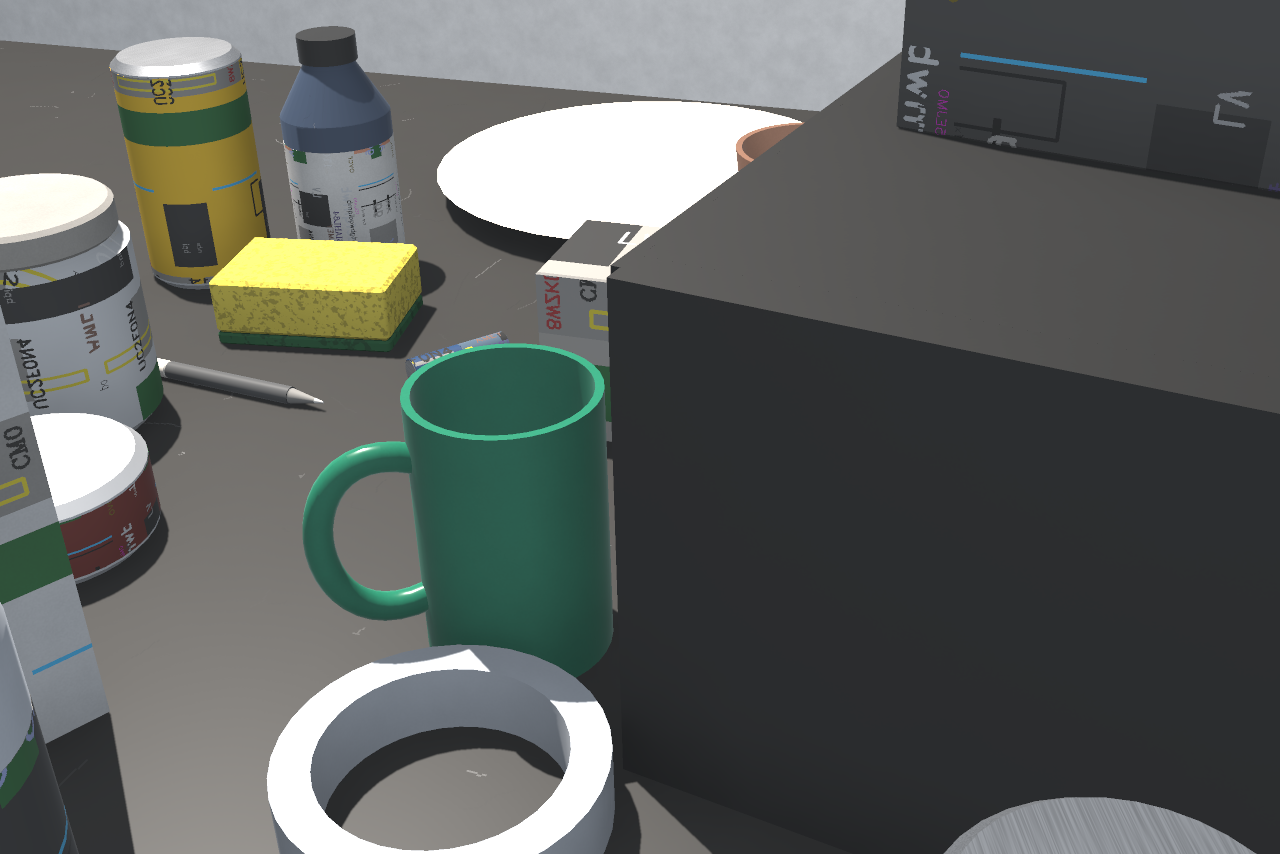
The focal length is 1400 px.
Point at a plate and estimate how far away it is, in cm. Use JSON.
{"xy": [598, 164], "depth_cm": 91.7}
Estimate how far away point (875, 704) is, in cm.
37.8
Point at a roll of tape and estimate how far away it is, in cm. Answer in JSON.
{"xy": [439, 702], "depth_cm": 45.2}
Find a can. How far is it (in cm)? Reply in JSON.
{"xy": [190, 154], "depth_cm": 72.5}
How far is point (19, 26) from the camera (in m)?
4.446
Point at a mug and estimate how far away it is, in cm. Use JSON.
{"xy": [491, 505], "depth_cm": 43.5}
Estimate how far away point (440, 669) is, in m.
0.446
